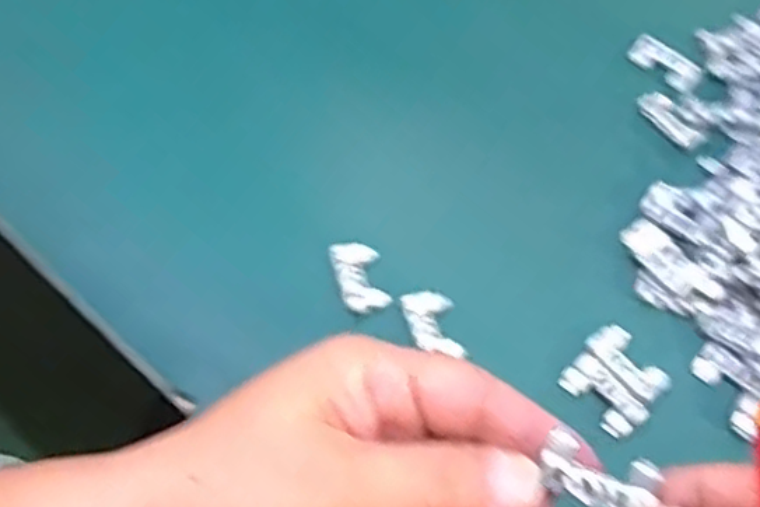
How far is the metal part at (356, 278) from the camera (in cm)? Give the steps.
Edge pixels: (350, 242), (371, 313)
Physical size ≈ 3.2 cm
Apparent size = √((371 - 350)² + (313 - 242)²) = 74 px
Focal length ≈ 860 px
Depth = focal length × physical size / apparent size = 860 × 3.2 / 74 = 37.2 cm
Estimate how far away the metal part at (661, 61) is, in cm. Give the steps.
Edge pixels: (631, 44), (699, 85)
Physical size ≈ 3.9 cm
Apparent size = √((699 - 631)² + (85 - 44)²) = 79 px
Depth = focal length × physical size / apparent size = 860 × 3.9 / 79 = 42.5 cm
